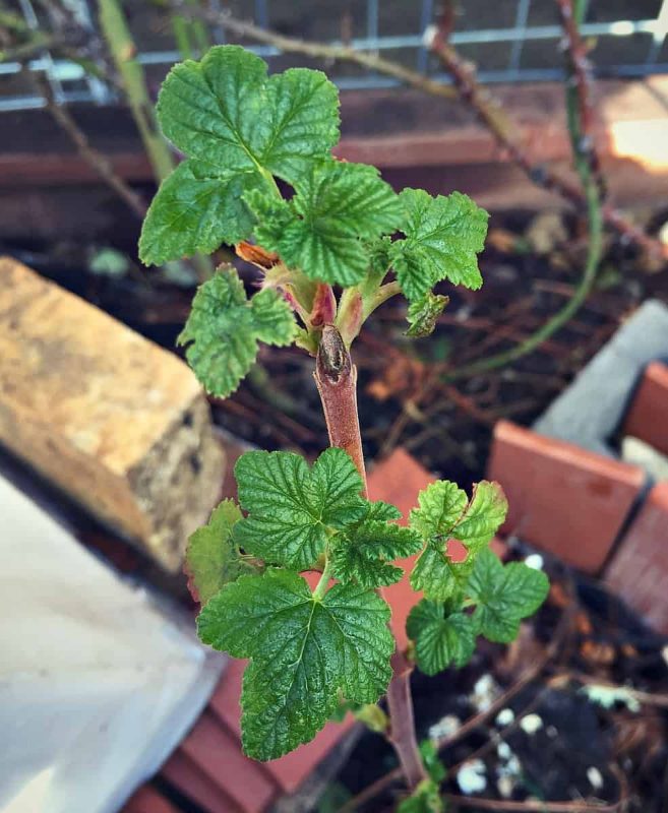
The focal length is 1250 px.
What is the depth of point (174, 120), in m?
0.337
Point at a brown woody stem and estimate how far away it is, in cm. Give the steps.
Position in the image: (348, 439)
Endpoints: (327, 325), (413, 785)
Apparent size = sqrt((413 - 327)^2 + (785 - 325)^2) = 468 px
Actual size ≈ 13.2 cm
Distance from the camera = focal length * actual size / apparent size = 1250 * 13.2 / 468 = 35.3 cm
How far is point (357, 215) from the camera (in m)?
0.322
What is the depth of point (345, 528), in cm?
35.8
